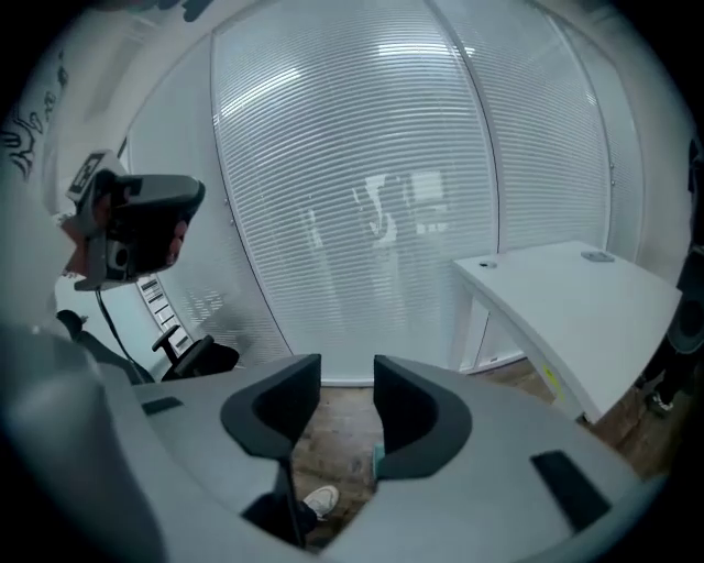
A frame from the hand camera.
**From where this photo was taken, how far away is the spot at <397, 262> (cm)? Digits only.**
64.7

**What is the Euclidean distance between the spot at <438, 262> and the spot at <397, 262> (cm)? Digits only.**
16.6

**Looking at this photo, is the spot at <345, 329> farther from the camera than the spot at <337, 228>? Return a boolean.**
true

**How much distance lies between the spot at <337, 228> and the spot at <452, 178>, point to point (cm)? Digits only.**
46.6

